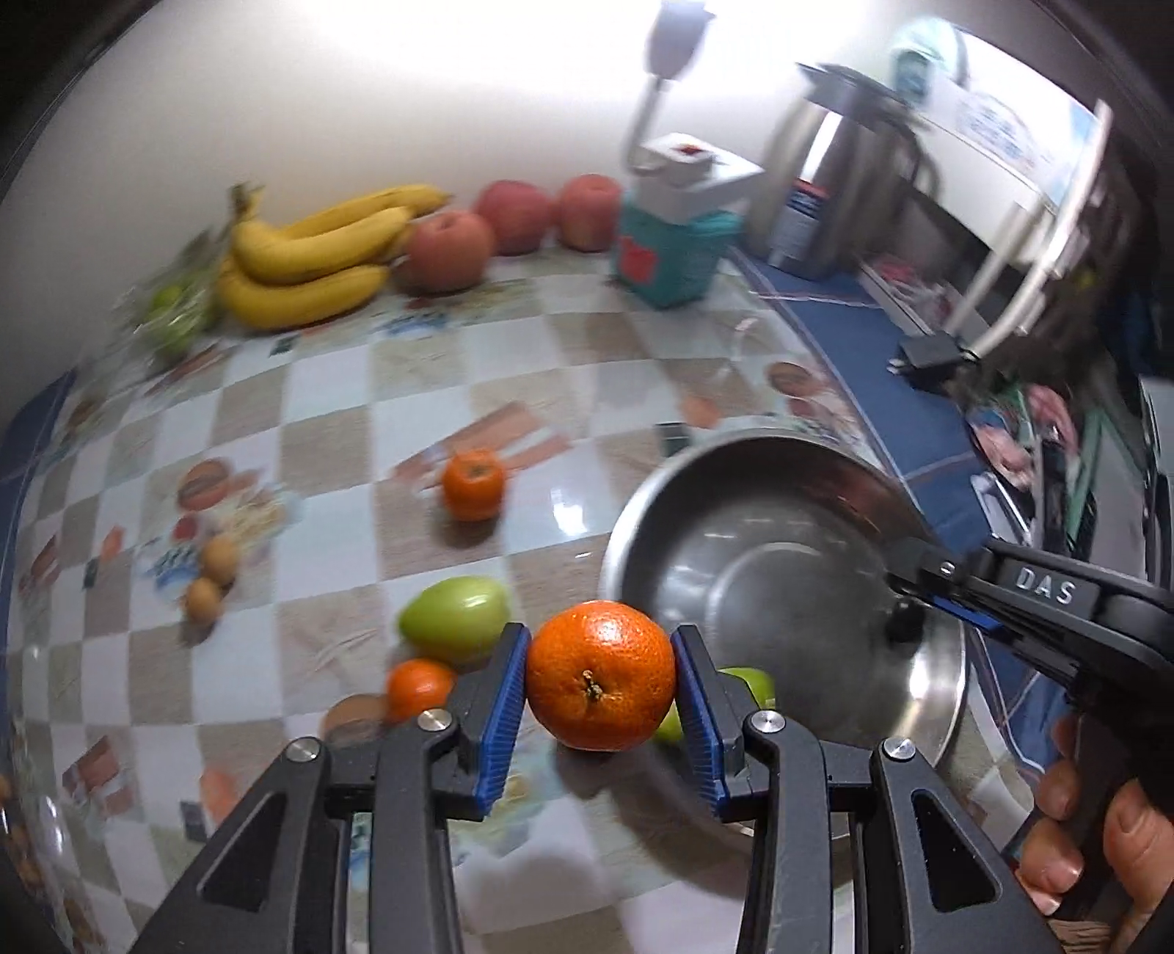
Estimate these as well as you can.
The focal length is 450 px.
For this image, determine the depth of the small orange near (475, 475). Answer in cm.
21.7 centimeters.
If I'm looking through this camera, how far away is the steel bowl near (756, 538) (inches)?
Roughly 10.1 inches from the viewpoint.
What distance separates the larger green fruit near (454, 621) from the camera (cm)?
17.9 centimeters or so.
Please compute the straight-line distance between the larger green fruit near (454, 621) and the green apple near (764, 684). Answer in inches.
Somewhere around 5.5 inches.
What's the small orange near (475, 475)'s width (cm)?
Around 3.2 centimeters across.
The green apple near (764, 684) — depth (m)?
I'd estimate 0.183 meters.
